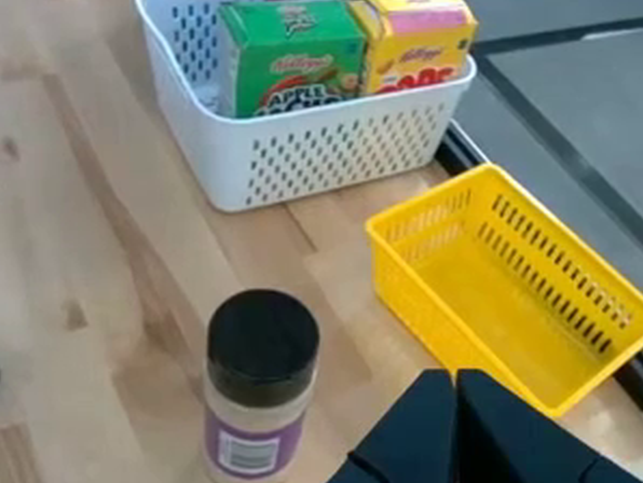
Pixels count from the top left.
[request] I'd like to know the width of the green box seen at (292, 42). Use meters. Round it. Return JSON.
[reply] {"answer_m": 0.08}
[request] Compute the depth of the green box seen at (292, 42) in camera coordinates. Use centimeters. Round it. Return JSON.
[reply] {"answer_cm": 38}
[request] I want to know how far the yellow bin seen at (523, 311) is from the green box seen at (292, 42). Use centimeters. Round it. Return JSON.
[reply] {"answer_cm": 22}
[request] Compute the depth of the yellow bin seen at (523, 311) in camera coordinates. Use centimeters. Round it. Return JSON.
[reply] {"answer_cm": 45}
